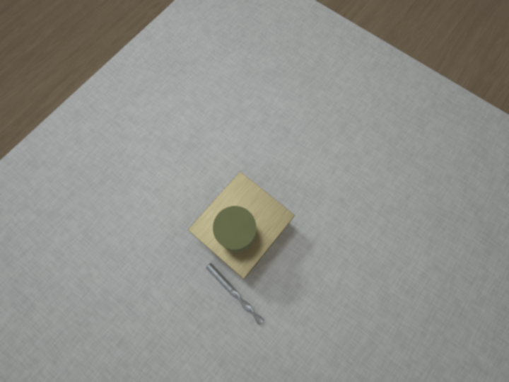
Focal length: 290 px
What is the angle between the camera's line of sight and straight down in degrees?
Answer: Around 16 deg
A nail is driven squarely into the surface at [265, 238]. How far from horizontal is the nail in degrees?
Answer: Around 90 deg
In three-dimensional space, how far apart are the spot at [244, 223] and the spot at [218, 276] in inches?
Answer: Around 4 inches
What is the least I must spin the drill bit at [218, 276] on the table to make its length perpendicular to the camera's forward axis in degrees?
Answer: Around 45 deg
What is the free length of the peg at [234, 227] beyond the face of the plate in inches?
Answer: Around 2 inches
